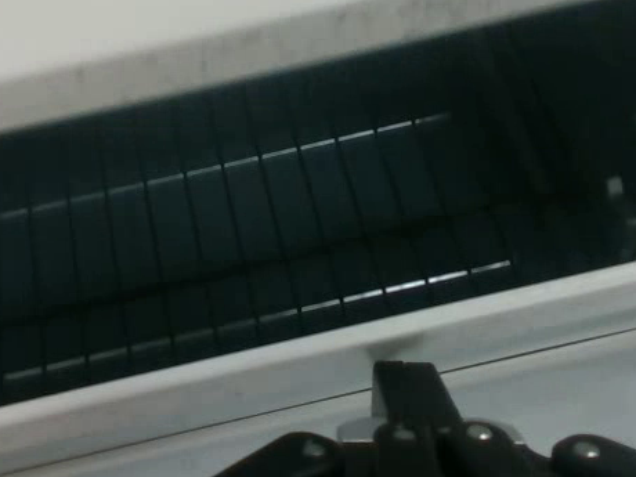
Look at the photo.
**Length of the straight line joining the surface at 17,169 and the surface at 488,134?**
29.6 cm.

**Depth of the surface at 488,134 from the viewer?**
52.0 cm.

**How far apart, point to point, are the surface at 65,386 and the surface at 320,114?**
22.8 cm.

**Please compute the straight-line distance between the surface at 20,163 and the surface at 491,407.**
32.3 cm.

**Does the surface at 17,169 lie beyond 20 cm of the camera?**
Yes.

**From the camera, how far is the surface at 491,407?**
44.8 cm.

**How far does the camera sit from the surface at 394,293?**
47.3 cm.

**Seen from the camera, which is farther off, the surface at 65,386 or the surface at 20,163?**
The surface at 20,163.

